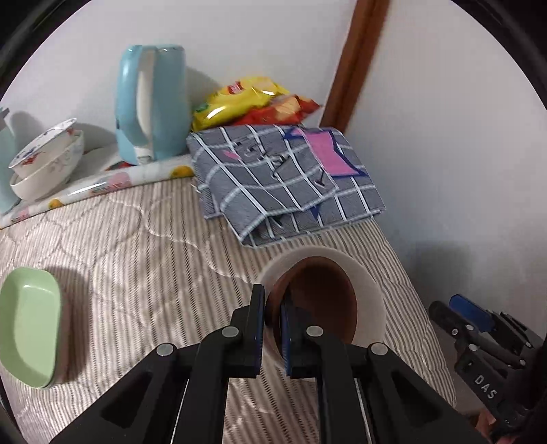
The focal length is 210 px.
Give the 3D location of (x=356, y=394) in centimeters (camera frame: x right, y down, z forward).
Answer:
(2.5, 4.6, 4.4)

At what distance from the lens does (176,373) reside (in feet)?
0.19

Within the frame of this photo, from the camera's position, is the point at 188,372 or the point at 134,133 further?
the point at 134,133

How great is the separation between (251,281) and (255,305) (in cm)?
13.1

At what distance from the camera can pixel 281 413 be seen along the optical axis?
14.6cm

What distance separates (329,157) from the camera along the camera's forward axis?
0.31 m

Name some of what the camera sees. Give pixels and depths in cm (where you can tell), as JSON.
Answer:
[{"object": "green dish", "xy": [29, 324]}, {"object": "folded grey checked cloth", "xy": [284, 178], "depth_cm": 28.4}, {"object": "blue kettle", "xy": [152, 106], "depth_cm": 22.7}]

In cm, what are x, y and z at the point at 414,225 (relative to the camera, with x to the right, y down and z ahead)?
(30.2, -2.4, 36.3)

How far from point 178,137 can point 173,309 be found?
0.27 meters

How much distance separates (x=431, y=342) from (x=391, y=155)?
0.38m

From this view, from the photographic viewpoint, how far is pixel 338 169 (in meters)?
0.31

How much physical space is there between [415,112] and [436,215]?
208 millimetres

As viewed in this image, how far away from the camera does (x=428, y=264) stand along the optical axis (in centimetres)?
33.7

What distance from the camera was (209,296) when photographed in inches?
8.15

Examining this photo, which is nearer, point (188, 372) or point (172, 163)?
point (188, 372)

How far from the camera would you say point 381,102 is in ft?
1.16

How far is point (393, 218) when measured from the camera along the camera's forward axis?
0.42 metres

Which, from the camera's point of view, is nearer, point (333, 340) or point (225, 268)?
point (333, 340)
